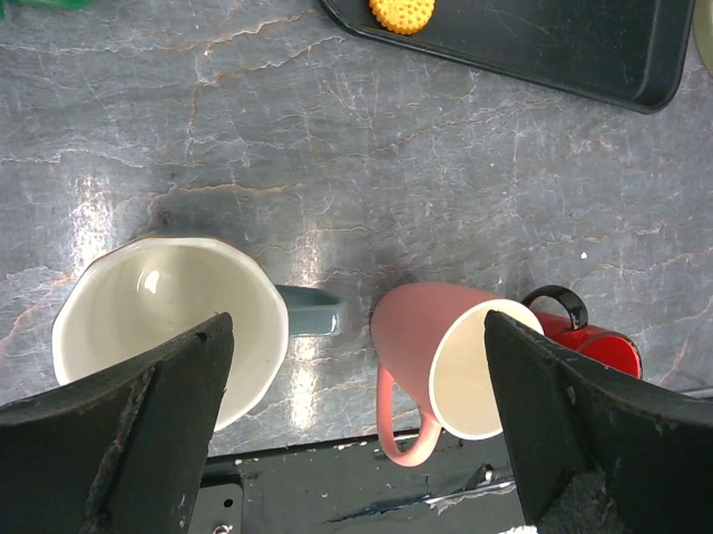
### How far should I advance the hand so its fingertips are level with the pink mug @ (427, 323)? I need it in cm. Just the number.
5.6

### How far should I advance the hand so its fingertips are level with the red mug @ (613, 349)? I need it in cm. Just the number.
7.7

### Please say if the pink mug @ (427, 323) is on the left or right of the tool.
right

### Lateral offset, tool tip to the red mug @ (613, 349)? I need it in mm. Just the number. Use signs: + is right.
+185

